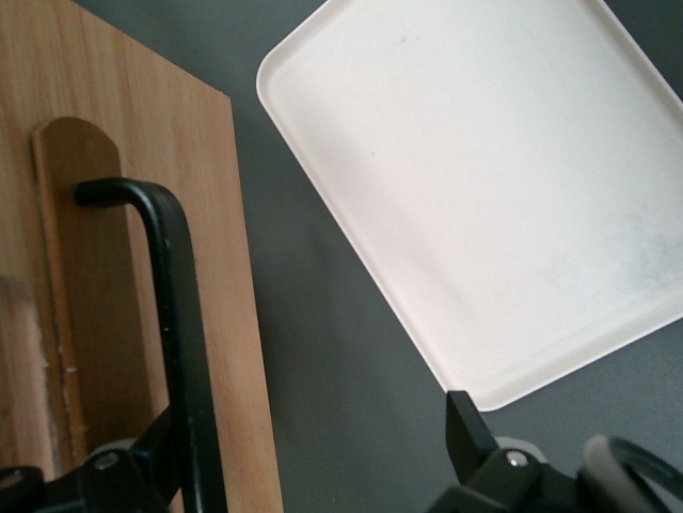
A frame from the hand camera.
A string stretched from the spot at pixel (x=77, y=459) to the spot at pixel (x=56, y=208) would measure 3.0 inches.
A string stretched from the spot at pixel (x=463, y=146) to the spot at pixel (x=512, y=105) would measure 2.0 inches.
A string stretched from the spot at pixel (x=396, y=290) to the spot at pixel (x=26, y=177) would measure 11.6 inches.
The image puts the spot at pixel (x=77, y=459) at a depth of 4.8 inches.
